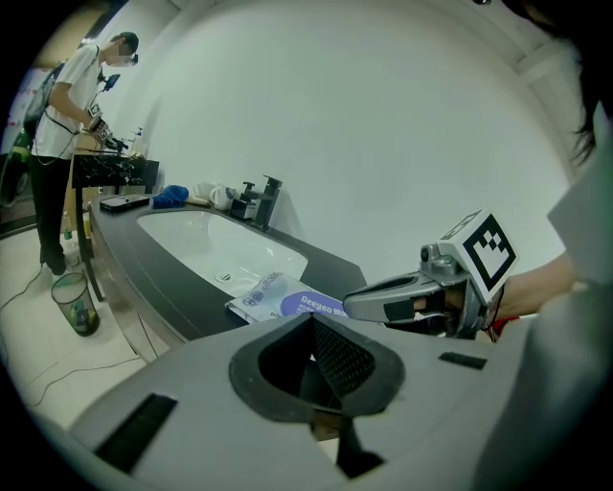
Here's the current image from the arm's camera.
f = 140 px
**Tell which is farther away: the spot at pixel column 235, row 231 or the pack at column 261, row 292. Format: JSON**
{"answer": "spot at pixel column 235, row 231"}

**I want to know how far the spot at pixel column 332, row 261 is from the camera. Answer in inches. Format: JSON**
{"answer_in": 18.9}

**For this image, determine the depth of the spot at pixel column 425, row 214. Answer in inches. Format: JSON**
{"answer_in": 17.2}

**Say which is more distant from the camera: the spot at pixel column 244, row 275 or the spot at pixel column 271, row 303. Format: JSON**
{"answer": "spot at pixel column 244, row 275"}

**How far back from the lens is the spot at pixel column 391, row 305? Answer in inches. Format: JSON**
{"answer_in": 4.7}

**Estimate the distance between the camera and the spot at pixel column 358, row 315. Answer in inches. Format: JSON**
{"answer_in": 5.6}

**Find the distance between the pack at column 261, row 292 and the spot at pixel column 332, row 261. Answer in inches. Format: JSON**
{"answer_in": 13.2}

